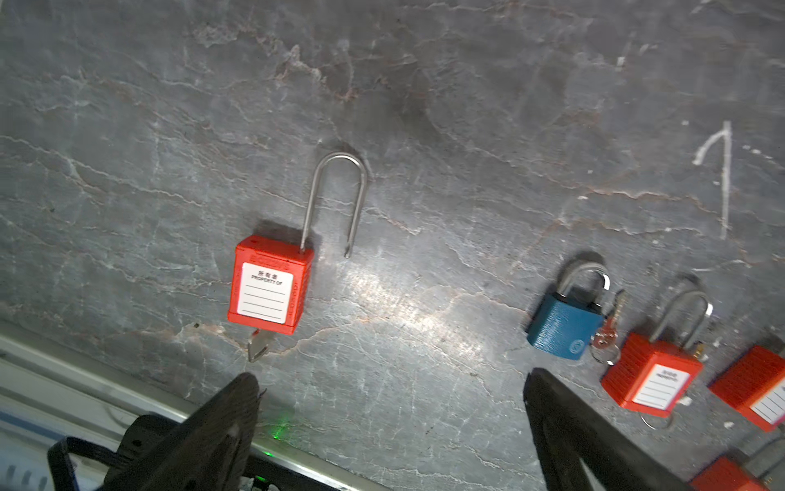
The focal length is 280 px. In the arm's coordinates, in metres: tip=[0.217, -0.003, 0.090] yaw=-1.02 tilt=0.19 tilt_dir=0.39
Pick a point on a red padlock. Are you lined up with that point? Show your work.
Red padlock: at (264, 289)
Spot straight below the gripper: (384, 278)
Gap right in the picture ≈ -0.068 m
Gap up in the picture ≈ 0.003 m
Picture right, in the arm's axes = (cos(yaw), sin(yaw)) = (cos(-1.02), sin(-1.02)) = (0.523, -0.852)
Picture up, in the arm's axes = (-sin(yaw), cos(yaw)) = (0.852, 0.523)
Move = gap right × picture right + gap up × picture up = -0.068 × (0.523, -0.852) + 0.003 × (0.852, 0.523) = (-0.033, 0.060) m
New position = tip + move = (0.217, -0.003) + (-0.033, 0.060) = (0.184, 0.057) m
Length of the move = √((-0.033)² + 0.060²) = 0.068 m
Lined up (within 0.02 m)? 0.068 ≥ 0.02, so no
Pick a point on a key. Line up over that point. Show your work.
Key: at (256, 348)
Spot straight below the gripper: (384, 278)
Gap right in the picture ≈ -0.080 m
Gap up in the picture ≈ -0.037 m
Picture right, in the arm's axes = (cos(yaw), sin(yaw)) = (cos(-1.02), sin(-1.02)) = (0.523, -0.852)
Picture up, in the arm's axes = (-sin(yaw), cos(yaw)) = (0.852, 0.523)
Move = gap right × picture right + gap up × picture up = -0.080 × (0.523, -0.852) + (-0.037) × (0.852, 0.523) = (-0.073, 0.049) m
New position = tip + move = (0.217, -0.003) + (-0.073, 0.049) = (0.144, 0.046) m
Length of the move = √((-0.073)² + 0.049²) = 0.088 m
Lined up before moving (within 0.02 m)? 0.088 ≥ 0.02, so no
